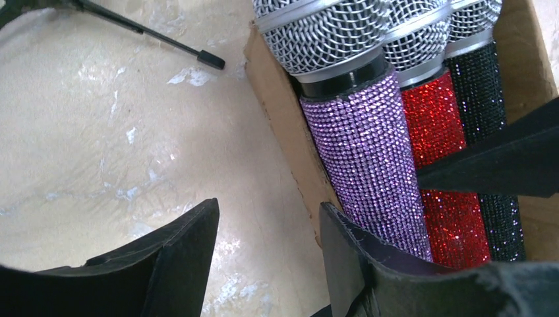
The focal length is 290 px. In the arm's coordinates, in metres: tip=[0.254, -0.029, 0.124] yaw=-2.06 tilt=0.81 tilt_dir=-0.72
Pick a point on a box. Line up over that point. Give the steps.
Box: at (529, 84)
Going straight down, the gripper lands at: (244, 179)
Error right in the picture: about 0.157 m
Error up in the picture: about 0.070 m
Picture right, in the arm's axes = (cos(yaw), sin(yaw)) = (cos(-2.06), sin(-2.06)) = (-0.470, -0.883)
Picture up, in the arm's axes = (-sin(yaw), cos(yaw)) = (0.883, -0.470)
Move = error right * picture right + error up * picture up = 0.157 * (-0.470, -0.883) + 0.070 * (0.883, -0.470) = (-0.012, -0.172) m
Goal = tip + move = (0.254, -0.029) + (-0.012, -0.172) = (0.242, -0.201) m
Distance to move = sqrt((-0.012)^2 + (-0.172)^2) = 0.172 m
Lined up before the move (within 0.02 m)? 0.172 >= 0.02, so no
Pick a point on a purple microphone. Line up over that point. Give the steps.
Purple microphone: at (323, 34)
Going straight down, the gripper lands at: (244, 179)
Error right in the picture: about 0.009 m
Error up in the picture: about 0.070 m
Picture right, in the arm's axes = (cos(yaw), sin(yaw)) = (cos(-2.06), sin(-2.06)) = (-0.470, -0.883)
Picture up, in the arm's axes = (-sin(yaw), cos(yaw)) = (0.883, -0.470)
Move = error right * picture right + error up * picture up = 0.009 * (-0.470, -0.883) + 0.070 * (0.883, -0.470) = (0.058, -0.041) m
Goal = tip + move = (0.254, -0.029) + (0.058, -0.041) = (0.312, -0.070) m
Distance to move = sqrt(0.058^2 + (-0.041)^2) = 0.071 m
Lined up before the move (within 0.02 m)? 0.071 >= 0.02, so no
